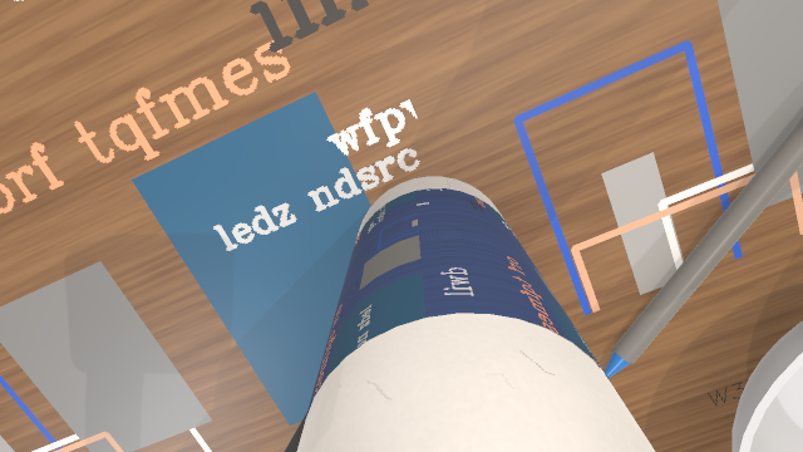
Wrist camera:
**Question:** gripper has to go right for the pen?
**Answer:** Yes.

**Question:** Give the lateral move that would center the gripper on the surface at (758,47). Reply in plain English.
**Answer:** 0.080 m to the right, more or less.

**Question:** Say whether the bottle is less than 0.2 m from the pincer tips.
**Answer:** Yes.

**Question:** how much further does the gripper need to advance to be level with the surface at (758,47)
Reply in plain English.
**Answer:** 0.005 m.

